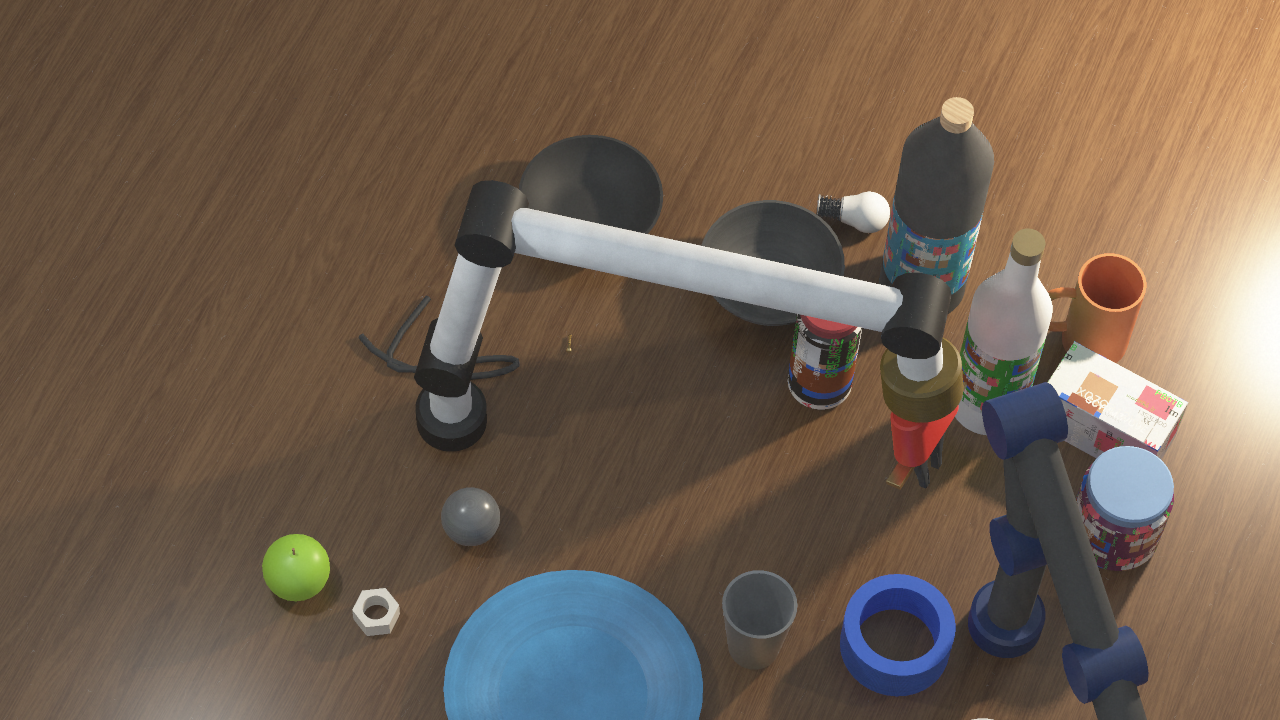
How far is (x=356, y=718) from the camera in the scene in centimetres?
293.5

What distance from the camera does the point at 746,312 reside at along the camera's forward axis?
3.15 m

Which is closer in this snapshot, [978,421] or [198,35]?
[978,421]

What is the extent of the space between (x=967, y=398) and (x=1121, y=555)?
215 millimetres

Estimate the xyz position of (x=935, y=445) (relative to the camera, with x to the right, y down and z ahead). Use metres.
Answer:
(0.273, 0.079, 2.893)

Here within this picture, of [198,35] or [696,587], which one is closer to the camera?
[696,587]

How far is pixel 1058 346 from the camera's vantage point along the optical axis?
3156mm

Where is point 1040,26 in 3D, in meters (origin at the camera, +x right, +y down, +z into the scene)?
(0.428, -0.357, 3.352)

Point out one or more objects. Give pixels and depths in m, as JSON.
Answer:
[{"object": "ball", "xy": [470, 516], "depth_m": 2.982}, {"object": "nut", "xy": [372, 600], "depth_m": 2.983}]

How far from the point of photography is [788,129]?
327.7cm

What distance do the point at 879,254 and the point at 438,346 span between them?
520 mm

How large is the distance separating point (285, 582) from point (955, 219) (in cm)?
72.5

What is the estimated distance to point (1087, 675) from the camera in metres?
2.74

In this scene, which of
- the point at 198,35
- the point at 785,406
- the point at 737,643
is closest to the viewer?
the point at 737,643

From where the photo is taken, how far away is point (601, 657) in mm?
2968

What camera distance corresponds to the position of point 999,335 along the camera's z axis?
2941 millimetres

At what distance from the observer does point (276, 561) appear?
2.95 meters

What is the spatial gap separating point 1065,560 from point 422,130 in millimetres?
895
